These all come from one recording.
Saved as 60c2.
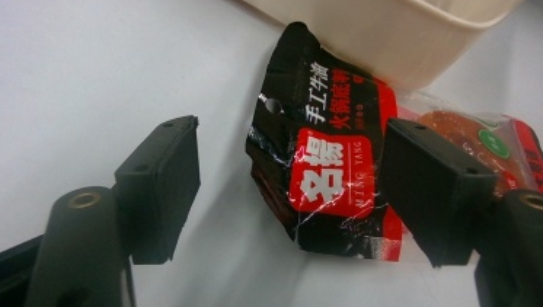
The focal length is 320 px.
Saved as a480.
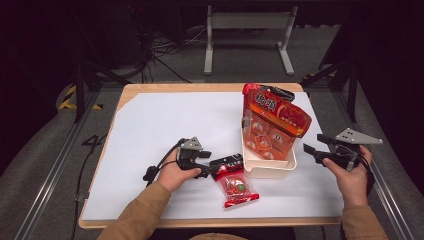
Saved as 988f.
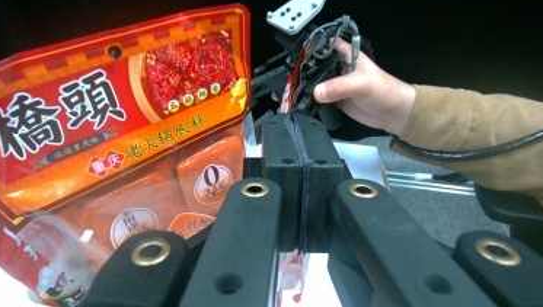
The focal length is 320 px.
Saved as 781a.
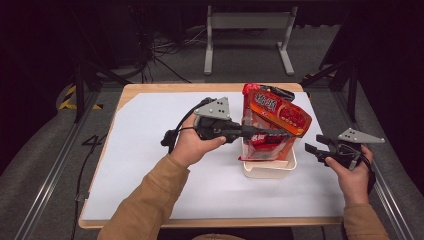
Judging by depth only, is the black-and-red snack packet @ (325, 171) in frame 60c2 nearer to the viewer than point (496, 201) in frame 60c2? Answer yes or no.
No.
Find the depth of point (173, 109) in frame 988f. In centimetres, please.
I'd say 22.0 cm.
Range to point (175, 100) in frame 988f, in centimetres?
About 21.8 cm.
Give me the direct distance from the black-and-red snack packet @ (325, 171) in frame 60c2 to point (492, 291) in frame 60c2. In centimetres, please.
The distance is about 7.1 cm.
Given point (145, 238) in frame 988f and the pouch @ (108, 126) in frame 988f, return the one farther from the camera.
The pouch @ (108, 126) in frame 988f is the more distant one.
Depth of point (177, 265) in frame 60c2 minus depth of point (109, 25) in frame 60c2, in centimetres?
Something like -5.2 cm.
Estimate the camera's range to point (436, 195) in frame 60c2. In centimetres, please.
I'd say 7.8 cm.
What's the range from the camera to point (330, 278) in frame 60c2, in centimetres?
About 11.8 cm.
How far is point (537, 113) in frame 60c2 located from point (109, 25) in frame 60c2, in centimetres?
Just about 27.0 cm.
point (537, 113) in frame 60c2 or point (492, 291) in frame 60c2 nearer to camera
Point (492, 291) in frame 60c2 is closer to the camera.
